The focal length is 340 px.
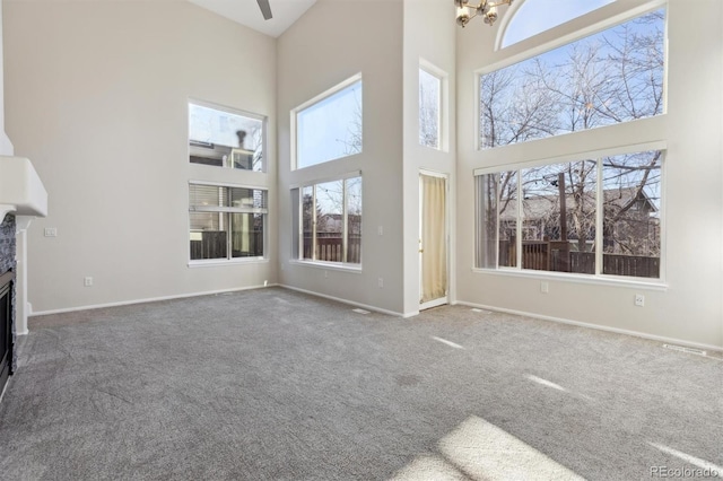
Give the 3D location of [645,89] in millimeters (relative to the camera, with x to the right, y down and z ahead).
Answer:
(3281, -1741, 3928)

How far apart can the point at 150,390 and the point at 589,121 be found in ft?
18.0

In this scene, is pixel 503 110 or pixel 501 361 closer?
pixel 501 361

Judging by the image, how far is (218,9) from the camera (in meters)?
6.24

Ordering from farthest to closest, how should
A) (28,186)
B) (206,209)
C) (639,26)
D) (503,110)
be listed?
(206,209), (503,110), (639,26), (28,186)

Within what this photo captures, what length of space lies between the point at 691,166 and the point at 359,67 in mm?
4361

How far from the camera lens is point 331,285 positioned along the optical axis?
5.91 metres

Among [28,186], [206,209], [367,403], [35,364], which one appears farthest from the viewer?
[206,209]

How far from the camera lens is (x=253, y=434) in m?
2.00

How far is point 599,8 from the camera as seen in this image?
13.7ft

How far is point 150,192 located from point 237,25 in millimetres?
3689

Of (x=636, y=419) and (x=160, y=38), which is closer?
(x=636, y=419)

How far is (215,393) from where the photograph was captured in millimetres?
2500

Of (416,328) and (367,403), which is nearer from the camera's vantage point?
(367,403)

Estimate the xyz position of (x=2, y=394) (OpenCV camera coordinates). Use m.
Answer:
(-2.55, 1.10, 2.42)

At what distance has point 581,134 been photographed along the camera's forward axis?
14.1ft

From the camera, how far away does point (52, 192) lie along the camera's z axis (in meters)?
4.89

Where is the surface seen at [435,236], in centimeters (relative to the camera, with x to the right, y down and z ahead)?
(117, -6, 537)

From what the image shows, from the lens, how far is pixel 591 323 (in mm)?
4215

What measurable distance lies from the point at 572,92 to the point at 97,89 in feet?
22.6

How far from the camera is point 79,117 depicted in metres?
5.09

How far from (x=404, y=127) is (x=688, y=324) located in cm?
391

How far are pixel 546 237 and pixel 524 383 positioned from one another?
2.71 meters
